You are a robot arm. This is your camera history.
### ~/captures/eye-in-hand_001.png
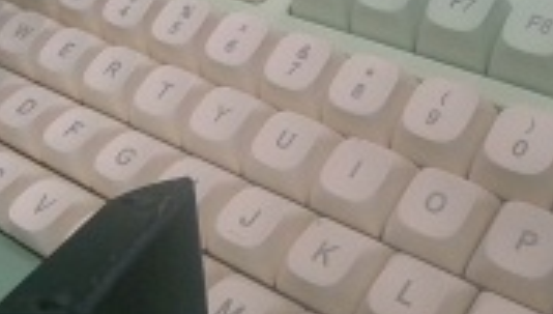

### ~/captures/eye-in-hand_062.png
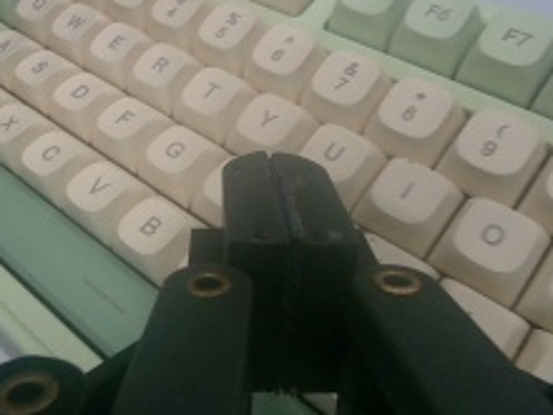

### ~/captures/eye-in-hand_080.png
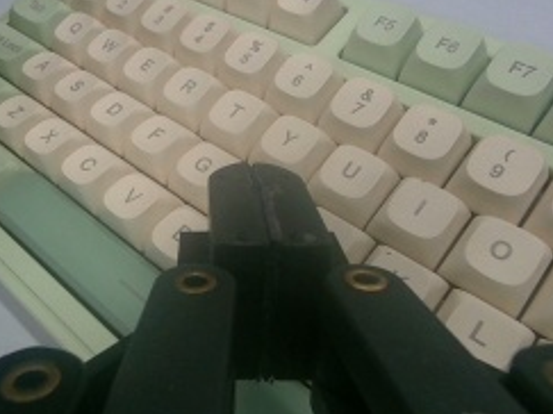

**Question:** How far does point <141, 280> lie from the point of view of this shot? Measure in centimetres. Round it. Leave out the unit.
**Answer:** 11

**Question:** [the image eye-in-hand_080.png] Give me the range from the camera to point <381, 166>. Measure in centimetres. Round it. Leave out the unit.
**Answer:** 13

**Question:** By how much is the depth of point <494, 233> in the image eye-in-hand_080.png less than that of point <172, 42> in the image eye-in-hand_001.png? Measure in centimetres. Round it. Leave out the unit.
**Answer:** 6

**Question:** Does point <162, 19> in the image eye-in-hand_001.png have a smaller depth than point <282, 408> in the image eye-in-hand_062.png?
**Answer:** No

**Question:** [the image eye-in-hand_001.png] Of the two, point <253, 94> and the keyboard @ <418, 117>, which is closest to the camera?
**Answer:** keyboard @ <418, 117>

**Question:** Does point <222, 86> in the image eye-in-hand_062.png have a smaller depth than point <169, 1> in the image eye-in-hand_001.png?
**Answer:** Yes

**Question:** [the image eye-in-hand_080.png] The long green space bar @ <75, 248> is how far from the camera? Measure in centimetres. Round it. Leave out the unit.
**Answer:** 12

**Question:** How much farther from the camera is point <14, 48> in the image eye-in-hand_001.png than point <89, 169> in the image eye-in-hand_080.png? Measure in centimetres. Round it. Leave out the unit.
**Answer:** 7

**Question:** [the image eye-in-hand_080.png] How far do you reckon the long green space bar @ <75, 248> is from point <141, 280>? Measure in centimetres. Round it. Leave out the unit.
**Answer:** 2

